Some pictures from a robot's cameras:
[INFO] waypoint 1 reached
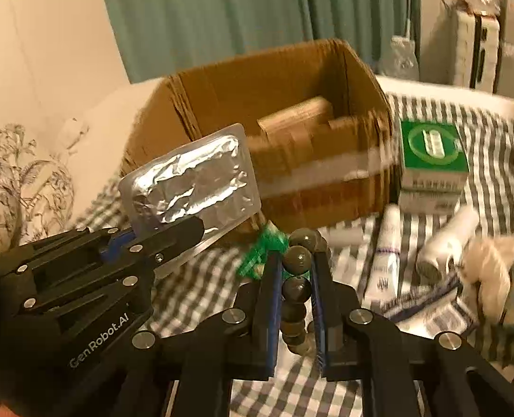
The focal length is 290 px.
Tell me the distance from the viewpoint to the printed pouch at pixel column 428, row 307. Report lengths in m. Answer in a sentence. The scene depth at the printed pouch at pixel column 428, row 307 is 0.208 m.
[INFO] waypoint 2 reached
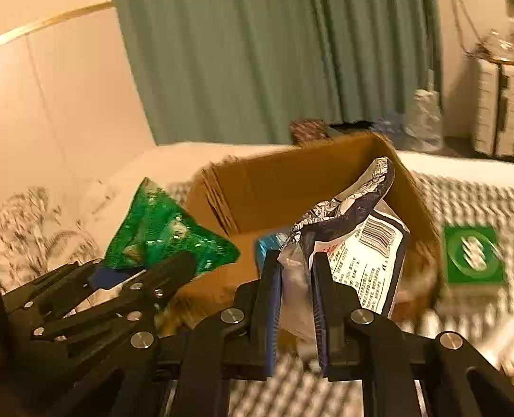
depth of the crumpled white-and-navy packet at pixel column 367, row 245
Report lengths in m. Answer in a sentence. In this image, the depth of the crumpled white-and-navy packet at pixel column 367, row 245 is roughly 0.141 m.
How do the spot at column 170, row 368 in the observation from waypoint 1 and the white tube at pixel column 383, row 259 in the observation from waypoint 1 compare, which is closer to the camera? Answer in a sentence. Depth-wise, of the spot at column 170, row 368 in the observation from waypoint 1 and the white tube at pixel column 383, row 259 in the observation from waypoint 1, the nearer is the spot at column 170, row 368 in the observation from waypoint 1.
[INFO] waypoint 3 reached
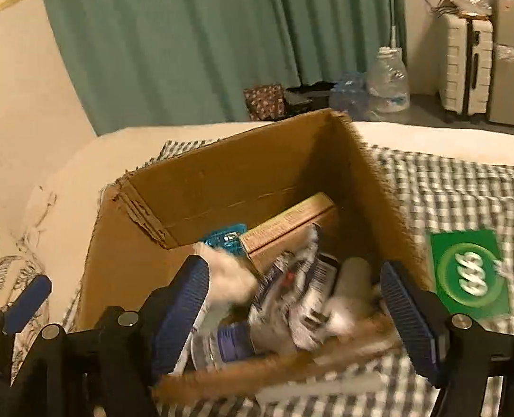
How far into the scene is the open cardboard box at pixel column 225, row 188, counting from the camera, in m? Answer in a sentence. The distance from the camera to the open cardboard box at pixel column 225, row 188 is 0.328 m.
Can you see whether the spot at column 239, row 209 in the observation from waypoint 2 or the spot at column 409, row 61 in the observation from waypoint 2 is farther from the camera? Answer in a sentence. Between the spot at column 409, row 61 in the observation from waypoint 2 and the spot at column 239, row 209 in the observation from waypoint 2, the one that lies farther from the camera is the spot at column 409, row 61 in the observation from waypoint 2.
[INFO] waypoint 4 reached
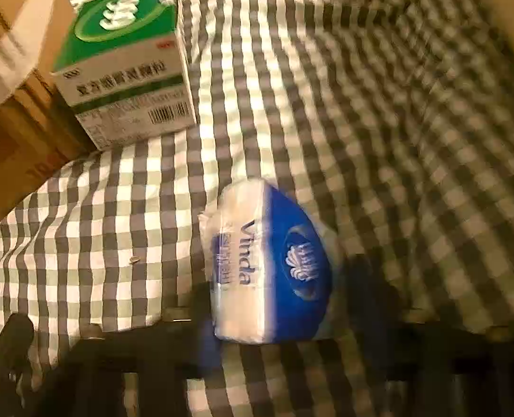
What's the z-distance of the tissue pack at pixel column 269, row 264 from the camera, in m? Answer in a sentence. The scene depth at the tissue pack at pixel column 269, row 264 is 0.086 m.
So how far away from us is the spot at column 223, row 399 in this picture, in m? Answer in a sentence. The spot at column 223, row 399 sits 0.112 m from the camera.
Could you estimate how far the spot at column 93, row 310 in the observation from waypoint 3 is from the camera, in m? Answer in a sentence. The estimated depth of the spot at column 93, row 310 in the observation from waypoint 3 from the camera is 0.214 m.
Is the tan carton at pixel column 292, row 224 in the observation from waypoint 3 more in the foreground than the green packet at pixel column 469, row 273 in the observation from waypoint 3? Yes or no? No
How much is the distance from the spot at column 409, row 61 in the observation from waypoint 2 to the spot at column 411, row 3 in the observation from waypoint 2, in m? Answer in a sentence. The segment joining the spot at column 409, row 61 in the observation from waypoint 2 and the spot at column 411, row 3 in the observation from waypoint 2 has a length of 0.400 m.
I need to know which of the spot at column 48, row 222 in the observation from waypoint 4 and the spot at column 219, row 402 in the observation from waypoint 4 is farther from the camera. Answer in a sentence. As for the spot at column 48, row 222 in the observation from waypoint 4 and the spot at column 219, row 402 in the observation from waypoint 4, the farther away is the spot at column 48, row 222 in the observation from waypoint 4.
